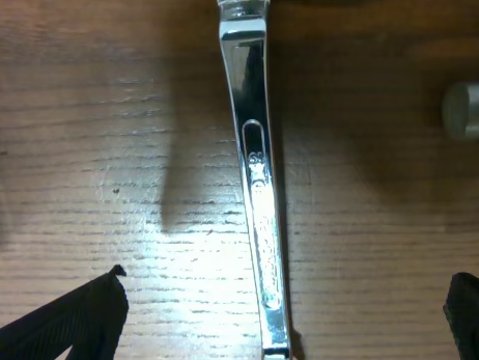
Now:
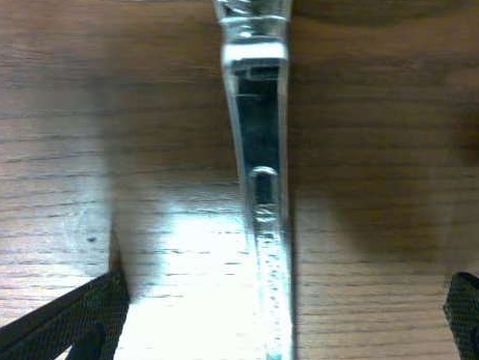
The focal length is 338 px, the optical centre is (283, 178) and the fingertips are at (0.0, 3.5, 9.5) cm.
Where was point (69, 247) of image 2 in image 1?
[98, 198]
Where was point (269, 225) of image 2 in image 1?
[259, 173]
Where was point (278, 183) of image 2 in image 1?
[266, 136]
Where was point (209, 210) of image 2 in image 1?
[213, 165]
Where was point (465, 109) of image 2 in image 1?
[426, 74]
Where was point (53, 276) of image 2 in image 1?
[85, 223]
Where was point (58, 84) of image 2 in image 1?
[92, 59]
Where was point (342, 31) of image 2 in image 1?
[319, 11]
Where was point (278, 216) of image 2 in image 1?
[267, 166]
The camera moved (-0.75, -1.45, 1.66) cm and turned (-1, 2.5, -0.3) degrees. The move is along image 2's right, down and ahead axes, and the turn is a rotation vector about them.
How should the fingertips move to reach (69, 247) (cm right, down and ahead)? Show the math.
In image 1: (98, 198)
Lens distortion: small
With the camera's turn undone = (98, 198) rotated by (1, -2.5, 0.3) degrees = (78, 191)
Parallax in y = 191 - 247 = -56 px
Pixels from centre = 191 - 178 = 13 px
Depth = (focal length × move down - pixels from centre × move ahead) / parallax = (338 × (-1.45) - 13 × 1.66) / (-56) = (-490.1 - 21.58) / (-56) = -511.68 / (-56) = 9.1 cm
Right of the camera = (x - centre x) × depth / focal length = (69 - 283) × 9.1 / 338 = -5.8 cm
Down from the camera = (y - centre y) × depth / focal length = (247 - 178) × 9.1 / 338 = 1.9 cm
From the fingertips = (right, down, depth) - fingertips = (-5.8, 1.9, 9.1) - (0.0, 3.5, 9.5) = (-5.8, -1.6, -0.4) cm
If I closed now, would that point be between the fingertips? no
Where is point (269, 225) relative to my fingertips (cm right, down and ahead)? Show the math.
In image 1: (259, 173)
Lens distortion: small
With the camera's turn undone = (259, 173) rotated by (1, -2.5, 0.3) degrees = (244, 167)
Parallax in y = 167 - 225 = -58 px
Pixels from centre = 167 - 178 = -11 px
Depth = (focal length × move down - pixels from centre × move ahead) / parallax = (338 × (-1.45) - (-11) × 1.66) / (-58) = (-490.1 - (-18.26)) / (-58) = -471.84 / (-58) = 8.1 cm
Right of the camera = (x - centre x) × depth / focal length = (269 - 283) × 8.1 / 338 = -0.3 cm
Down from the camera = (y - centre y) × depth / focal length = (225 - 178) × 8.1 / 338 = 1.1 cm
From the fingertips = (right, down, depth) - fingertips = (-0.3, 1.1, 8.1) - (0.0, 3.5, 9.5) = (-0.3, -2.4, -1.4) cm
If I closed now, would that point be between the fingertips? no
